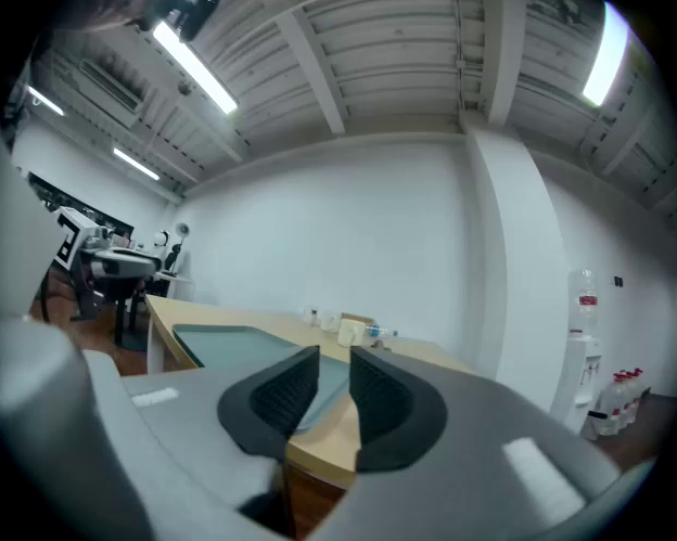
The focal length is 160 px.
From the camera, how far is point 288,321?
80.3 cm

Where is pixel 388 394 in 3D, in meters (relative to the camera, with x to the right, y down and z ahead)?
(0.024, 0.058, 0.065)

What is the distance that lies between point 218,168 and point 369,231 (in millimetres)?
3774

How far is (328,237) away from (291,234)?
40.0 centimetres

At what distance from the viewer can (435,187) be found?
43.89 inches

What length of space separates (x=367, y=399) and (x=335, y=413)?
143 mm

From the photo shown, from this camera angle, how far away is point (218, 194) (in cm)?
239.8

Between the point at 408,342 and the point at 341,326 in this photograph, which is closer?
the point at 341,326

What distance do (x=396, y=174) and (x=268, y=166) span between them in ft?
5.924

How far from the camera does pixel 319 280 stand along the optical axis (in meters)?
1.260

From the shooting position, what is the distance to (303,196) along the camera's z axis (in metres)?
1.565

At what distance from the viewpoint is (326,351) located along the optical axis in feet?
1.421

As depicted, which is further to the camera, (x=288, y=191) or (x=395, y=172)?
(x=288, y=191)

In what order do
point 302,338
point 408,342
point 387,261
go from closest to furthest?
point 302,338 → point 408,342 → point 387,261

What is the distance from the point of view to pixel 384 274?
3.594ft

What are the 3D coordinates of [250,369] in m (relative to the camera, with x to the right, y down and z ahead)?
(-0.042, 0.047, 0.066)

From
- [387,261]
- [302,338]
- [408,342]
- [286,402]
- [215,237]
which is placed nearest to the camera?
[286,402]

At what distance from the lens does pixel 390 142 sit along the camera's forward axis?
54.57 inches

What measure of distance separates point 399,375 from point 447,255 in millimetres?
1154

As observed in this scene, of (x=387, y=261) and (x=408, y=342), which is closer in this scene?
(x=408, y=342)

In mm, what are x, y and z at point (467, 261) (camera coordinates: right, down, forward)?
(844, -54, 913)

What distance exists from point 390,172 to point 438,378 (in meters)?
1.586

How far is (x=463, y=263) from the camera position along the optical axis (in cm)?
91.9
